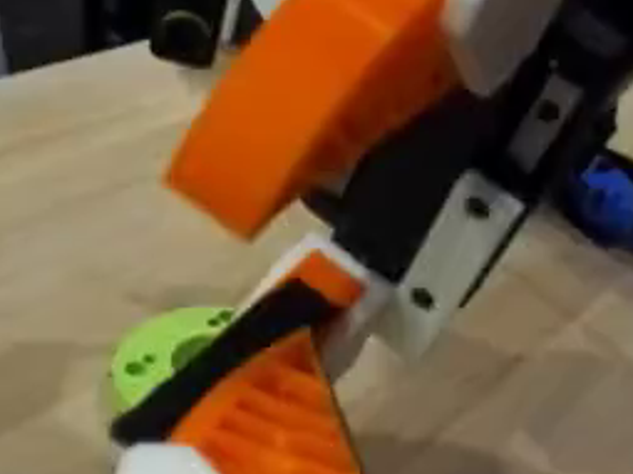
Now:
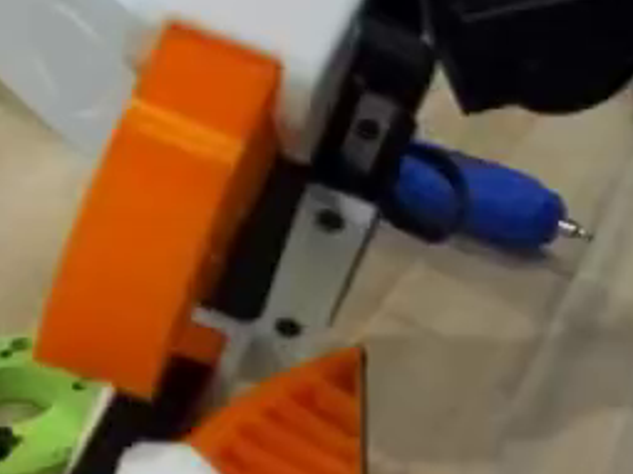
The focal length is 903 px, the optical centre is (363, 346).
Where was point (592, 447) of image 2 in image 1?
out of view
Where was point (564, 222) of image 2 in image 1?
out of view
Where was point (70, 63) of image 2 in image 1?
hidden
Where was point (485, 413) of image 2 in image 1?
out of view
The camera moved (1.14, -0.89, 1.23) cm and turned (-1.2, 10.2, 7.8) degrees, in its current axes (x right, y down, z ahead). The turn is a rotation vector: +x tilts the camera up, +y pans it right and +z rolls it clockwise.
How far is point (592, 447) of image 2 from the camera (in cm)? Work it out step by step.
Match in image 1: out of view, so can't triangulate
Estimated depth ≈ 43.1 cm
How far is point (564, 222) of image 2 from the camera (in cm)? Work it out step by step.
Match in image 1: out of view, so can't triangulate
Estimated depth ≈ 58.5 cm
